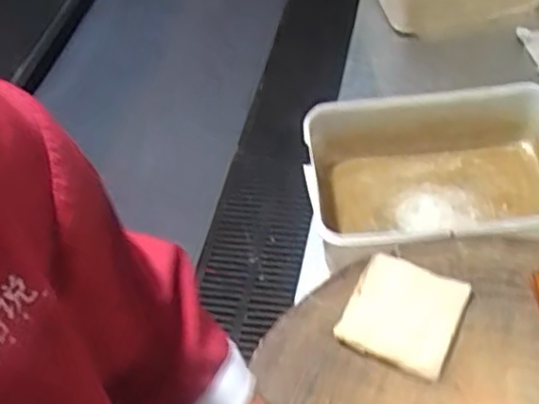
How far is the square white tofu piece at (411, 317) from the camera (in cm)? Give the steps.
Edge pixels: (351, 294), (455, 335)
Physical size ~ 10.3 cm
Apparent size = sqrt((455 - 351)**2 + (335 - 294)**2) = 112 px
Focal length ~ 690 px
Distance from the camera = focal length * physical size / apparent size = 690 * 10.3 / 112 = 63.5 cm
